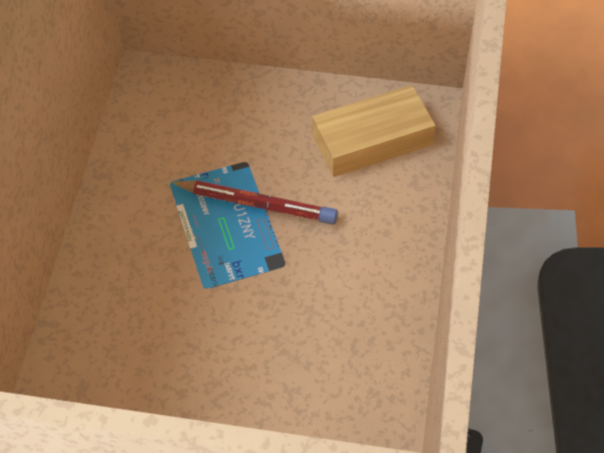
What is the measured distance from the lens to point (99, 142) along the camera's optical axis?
78.9 cm

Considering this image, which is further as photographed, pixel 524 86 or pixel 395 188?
pixel 524 86

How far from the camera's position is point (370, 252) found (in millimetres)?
739

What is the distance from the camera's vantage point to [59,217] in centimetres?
73.6

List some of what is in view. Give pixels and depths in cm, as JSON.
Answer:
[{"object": "block", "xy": [373, 130], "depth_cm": 76.6}, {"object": "card", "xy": [226, 229], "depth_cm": 74.9}]

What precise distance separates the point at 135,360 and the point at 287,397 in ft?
0.309

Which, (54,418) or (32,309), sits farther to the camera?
(32,309)

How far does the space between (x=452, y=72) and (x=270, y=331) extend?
22.7 centimetres

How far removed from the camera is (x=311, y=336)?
0.707 metres

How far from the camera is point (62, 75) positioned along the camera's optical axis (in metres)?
0.705

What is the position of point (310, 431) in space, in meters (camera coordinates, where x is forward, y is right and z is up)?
(0.674, 0.005, -0.118)

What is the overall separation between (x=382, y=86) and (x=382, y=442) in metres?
0.263

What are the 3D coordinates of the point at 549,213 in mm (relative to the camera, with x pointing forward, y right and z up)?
(757, 160, 8)

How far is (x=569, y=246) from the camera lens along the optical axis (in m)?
0.743

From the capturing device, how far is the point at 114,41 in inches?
31.82

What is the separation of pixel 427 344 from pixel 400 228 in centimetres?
8.4

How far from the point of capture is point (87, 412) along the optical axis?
0.447m

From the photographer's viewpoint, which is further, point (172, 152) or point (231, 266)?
point (172, 152)
